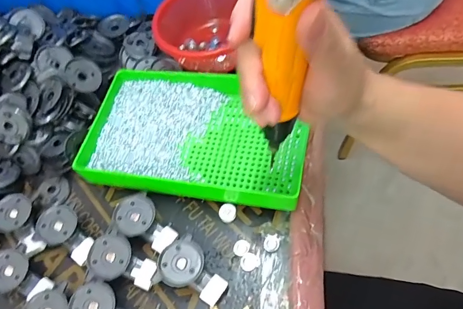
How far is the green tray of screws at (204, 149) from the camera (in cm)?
42.3
